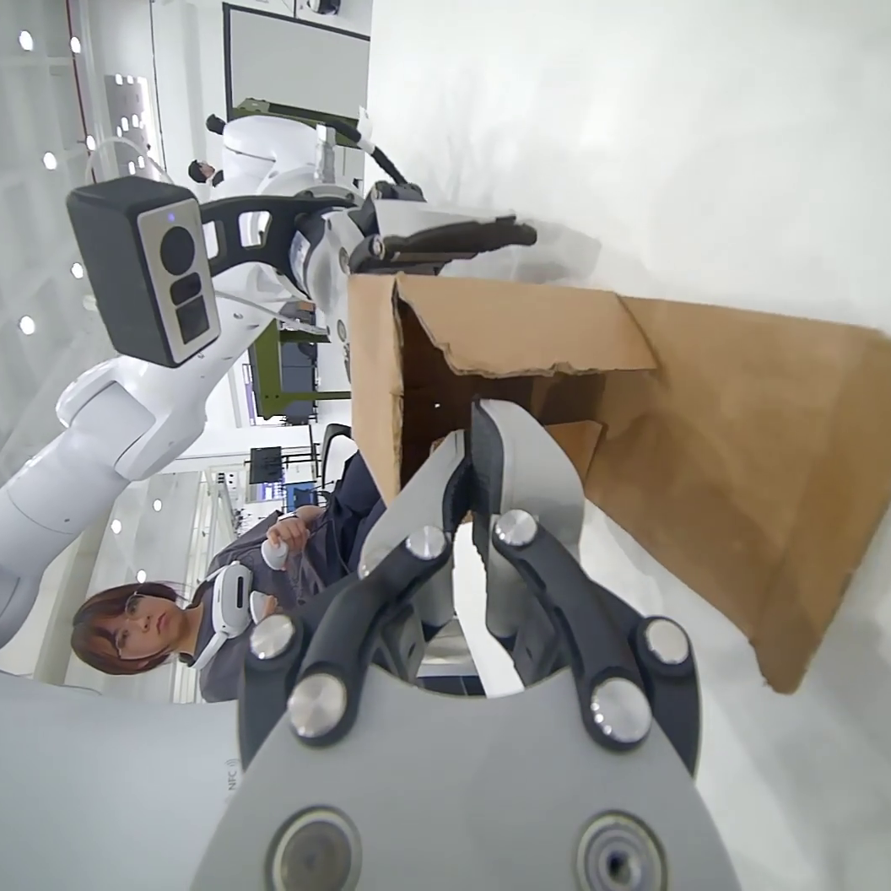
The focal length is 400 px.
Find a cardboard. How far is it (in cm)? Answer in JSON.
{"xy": [755, 444], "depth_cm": 9.7}
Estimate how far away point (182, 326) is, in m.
0.16
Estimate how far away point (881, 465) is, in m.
0.07
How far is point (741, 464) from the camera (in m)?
0.10
